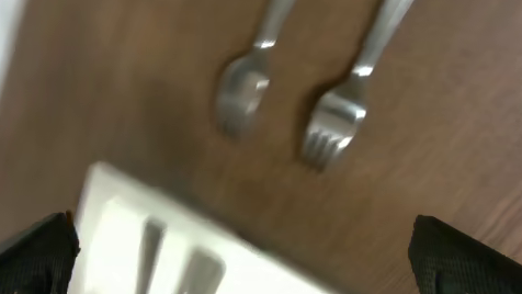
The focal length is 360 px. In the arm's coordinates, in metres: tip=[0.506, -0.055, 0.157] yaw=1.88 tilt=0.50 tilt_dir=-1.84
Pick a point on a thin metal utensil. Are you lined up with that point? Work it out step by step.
Thin metal utensil: pixel (338, 115)
Where the gripper would land: (337, 120)
Error right in the image ≈ 0.000 m
Error up in the image ≈ 0.003 m
Image right, in the arm's axes = (cos(yaw), sin(yaw)) = (cos(1.88), sin(1.88)) = (-0.304, 0.953)
Image up, in the arm's axes = (-sin(yaw), cos(yaw)) = (-0.953, -0.304)
Move = error right · image right + error up · image up = 0.000 · (-0.304, 0.953) + 0.003 · (-0.953, -0.304) = (-0.003, -0.001) m
Target = tip + move = (0.506, -0.055) + (-0.003, -0.001) = (0.503, -0.056) m
Distance to move = √((-0.003)² + (-0.001)²) = 0.003 m
Lined up (within 0.02 m)? 0.003 < 0.02, so yes
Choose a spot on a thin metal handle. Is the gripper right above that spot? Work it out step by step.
Thin metal handle: pixel (280, 3)
Where the gripper would land: (337, 120)
Error right in the image ≈ -0.041 m
Error up in the image ≈ 0.075 m
Image right, in the arm's axes = (cos(yaw), sin(yaw)) = (cos(1.88), sin(1.88)) = (-0.304, 0.953)
Image up, in the arm's axes = (-sin(yaw), cos(yaw)) = (-0.953, -0.304)
Move = error right · image right + error up · image up = -0.041 · (-0.304, 0.953) + 0.075 · (-0.953, -0.304) = (-0.059, -0.062) m
Target = tip + move = (0.506, -0.055) + (-0.059, -0.062) = (0.447, -0.117) m
Distance to move = √((-0.059)² + (-0.062)²) = 0.086 m
Lined up (within 0.02 m)? 0.086 ≥ 0.02, so no
